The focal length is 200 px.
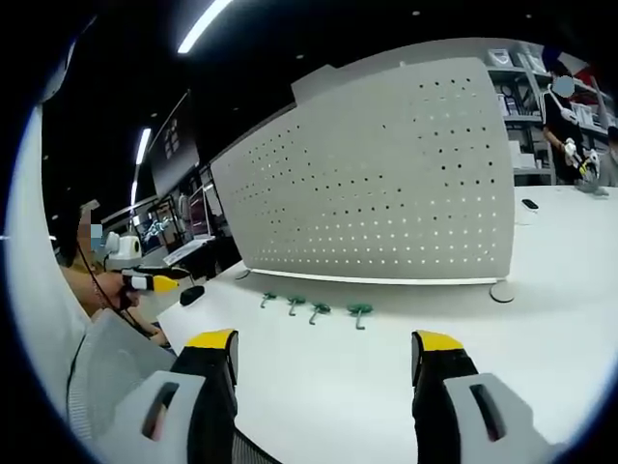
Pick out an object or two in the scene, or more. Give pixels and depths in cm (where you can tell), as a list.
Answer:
- counter (541, 319)
- plate (386, 184): 31.0 cm

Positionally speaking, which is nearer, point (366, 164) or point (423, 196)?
point (423, 196)

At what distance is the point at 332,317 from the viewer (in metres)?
0.337

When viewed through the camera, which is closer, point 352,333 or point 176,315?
point 352,333

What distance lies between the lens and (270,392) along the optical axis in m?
0.209

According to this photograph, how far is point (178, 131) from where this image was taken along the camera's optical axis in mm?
641

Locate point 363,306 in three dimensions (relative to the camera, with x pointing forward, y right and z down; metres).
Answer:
(0.323, 0.071, 0.116)

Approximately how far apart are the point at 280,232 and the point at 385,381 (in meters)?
0.392

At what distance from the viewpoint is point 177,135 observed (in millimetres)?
652

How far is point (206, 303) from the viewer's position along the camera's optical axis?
50.6cm

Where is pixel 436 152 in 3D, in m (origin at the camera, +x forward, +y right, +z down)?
(0.246, 0.170, -0.125)

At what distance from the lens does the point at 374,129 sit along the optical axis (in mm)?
281

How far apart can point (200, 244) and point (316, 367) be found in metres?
0.824

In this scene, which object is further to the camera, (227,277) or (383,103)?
(227,277)

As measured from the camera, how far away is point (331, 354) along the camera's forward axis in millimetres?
259

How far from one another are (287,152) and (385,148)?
19.8 centimetres

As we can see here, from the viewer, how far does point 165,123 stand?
0.670 m

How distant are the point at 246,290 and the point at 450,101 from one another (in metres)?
0.610
